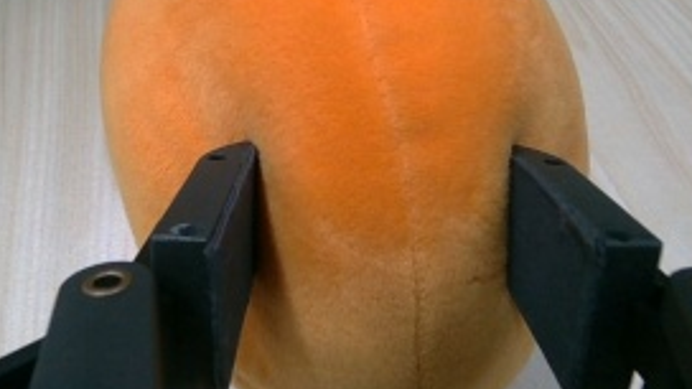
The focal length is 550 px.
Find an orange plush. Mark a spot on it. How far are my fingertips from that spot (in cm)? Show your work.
Where the fingertips would meet: pixel (366, 177), depth ~ 11.2 cm
Orange plush: pixel (332, 26), depth ~ 8.9 cm
Ahead = object depth - fingertip depth = 8.9 - 11.2 = -2.3 cm
Right of the fingertips ~ -0.7 cm
Down from the fingertips ~ -2.5 cm
Straight-line distance = sqrt(ahead**2 + right**2 + down**2) = sqrt((-2.3)**2 + (-0.7)**2 + (-2.5)**2) = 3.5 cm
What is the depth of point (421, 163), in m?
0.09
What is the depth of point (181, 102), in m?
0.10
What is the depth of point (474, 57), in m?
0.09
